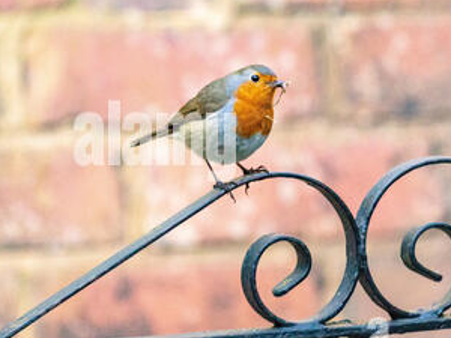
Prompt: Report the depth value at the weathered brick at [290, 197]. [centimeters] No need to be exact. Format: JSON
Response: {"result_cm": 127}

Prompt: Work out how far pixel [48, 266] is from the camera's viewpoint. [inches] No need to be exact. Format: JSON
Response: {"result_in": 49}

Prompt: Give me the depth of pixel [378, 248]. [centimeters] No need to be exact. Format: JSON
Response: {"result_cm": 128}

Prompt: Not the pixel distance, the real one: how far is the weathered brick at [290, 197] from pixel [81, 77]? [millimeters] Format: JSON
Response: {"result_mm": 186}

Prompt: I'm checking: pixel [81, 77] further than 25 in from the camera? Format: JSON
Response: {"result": true}

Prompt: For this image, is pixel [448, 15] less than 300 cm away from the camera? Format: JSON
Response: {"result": true}

